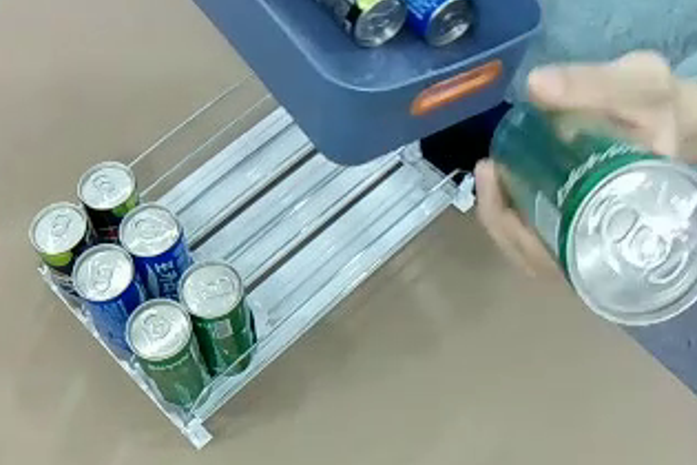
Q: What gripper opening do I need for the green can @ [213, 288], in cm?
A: I'd put it at 4.6 centimeters.
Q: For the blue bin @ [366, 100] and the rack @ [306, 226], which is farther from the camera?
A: The more distant is the rack.
